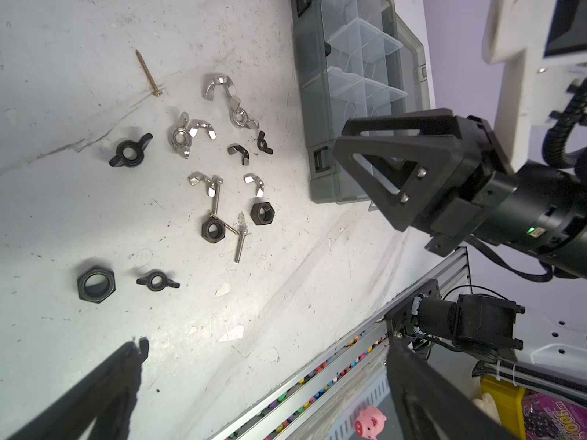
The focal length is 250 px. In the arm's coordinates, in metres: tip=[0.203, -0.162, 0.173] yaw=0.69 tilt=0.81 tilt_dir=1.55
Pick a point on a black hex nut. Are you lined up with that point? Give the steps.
Black hex nut: pixel (93, 294)
Going straight down, the gripper lands at: (164, 294)
Offset right in the image: about -0.053 m
Offset up in the image: about 0.006 m
Image right, in the arm's axes = (cos(yaw), sin(yaw)) = (cos(0.69), sin(0.69)) = (0.771, 0.637)
Image up, in the arm's axes = (-sin(yaw), cos(yaw)) = (-0.637, 0.771)
Move = offset right * image right + offset up * image up = -0.053 * (0.771, 0.637) + 0.006 * (-0.637, 0.771) = (-0.045, -0.029) m
Goal = tip + move = (0.203, -0.162) + (-0.045, -0.029) = (0.158, -0.191) m
Length of the move = sqrt((-0.045)^2 + (-0.029)^2) = 0.054 m
Lined up (within 0.02 m)? 0.054 >= 0.02, so no
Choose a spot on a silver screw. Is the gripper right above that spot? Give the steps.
Silver screw: pixel (242, 231)
Going straight down, the gripper lands at: (164, 294)
Offset right in the image: about 0.076 m
Offset up in the image: about 0.056 m
Image right, in the arm's axes = (cos(yaw), sin(yaw)) = (cos(0.69), sin(0.69)) = (0.771, 0.637)
Image up, in the arm's axes = (-sin(yaw), cos(yaw)) = (-0.637, 0.771)
Move = offset right * image right + offset up * image up = 0.076 * (0.771, 0.637) + 0.056 * (-0.637, 0.771) = (0.023, 0.092) m
Goal = tip + move = (0.203, -0.162) + (0.023, 0.092) = (0.226, -0.070) m
Length of the move = sqrt(0.023^2 + 0.092^2) = 0.095 m
Lined up (within 0.02 m)? 0.095 >= 0.02, so no
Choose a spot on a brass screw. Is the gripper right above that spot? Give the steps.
Brass screw: pixel (156, 92)
Going straight down, the gripper lands at: (164, 294)
Offset right in the image: about -0.016 m
Offset up in the image: about 0.172 m
Image right, in the arm's axes = (cos(yaw), sin(yaw)) = (cos(0.69), sin(0.69)) = (0.771, 0.637)
Image up, in the arm's axes = (-sin(yaw), cos(yaw)) = (-0.637, 0.771)
Move = offset right * image right + offset up * image up = -0.016 * (0.771, 0.637) + 0.172 * (-0.637, 0.771) = (-0.122, 0.122) m
Goal = tip + move = (0.203, -0.162) + (-0.122, 0.122) = (0.081, -0.040) m
Length of the move = sqrt((-0.122)^2 + 0.122^2) = 0.173 m
Lined up (within 0.02 m)? 0.173 >= 0.02, so no
